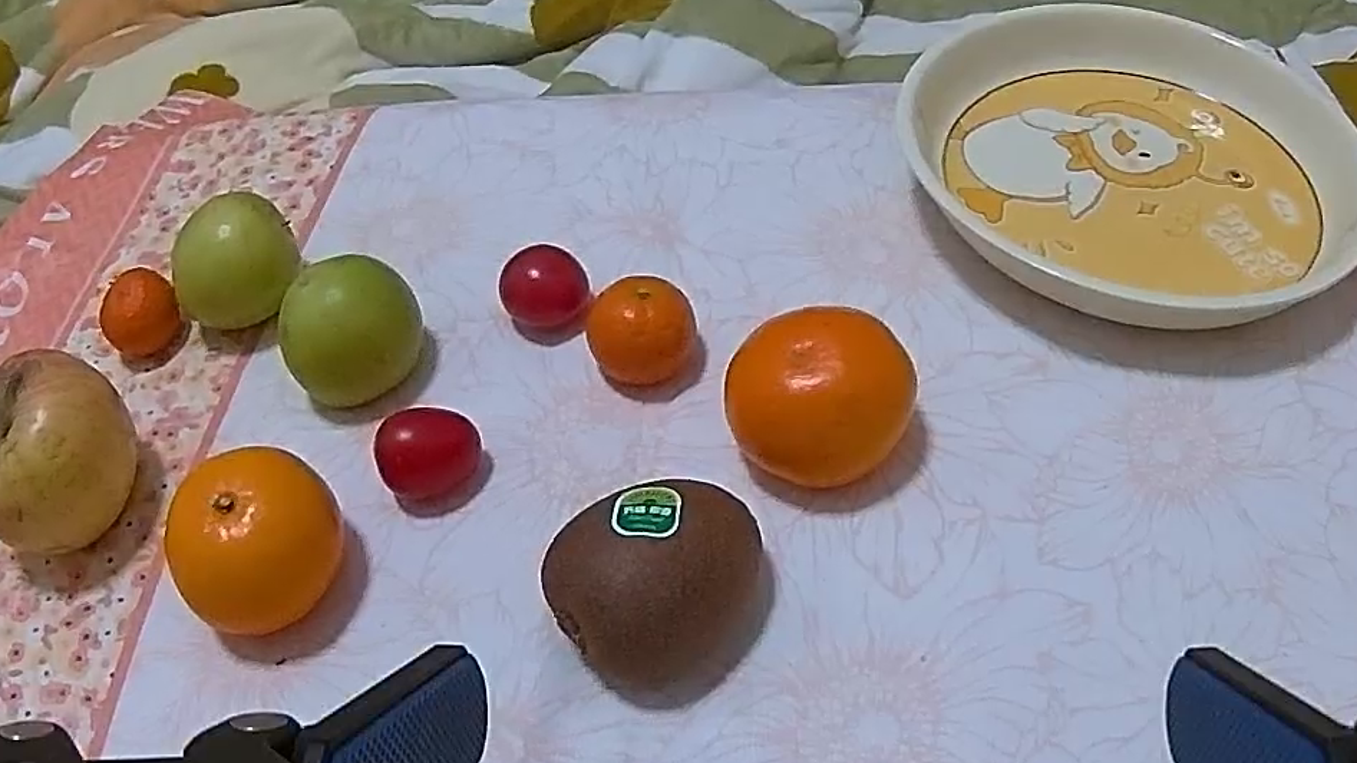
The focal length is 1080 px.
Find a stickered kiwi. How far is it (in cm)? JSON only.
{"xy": [651, 591], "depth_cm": 27.6}
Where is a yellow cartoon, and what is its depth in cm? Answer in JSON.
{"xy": [1141, 159], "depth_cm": 43.6}
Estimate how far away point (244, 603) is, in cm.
28.2
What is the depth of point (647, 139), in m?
0.454
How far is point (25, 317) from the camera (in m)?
0.395
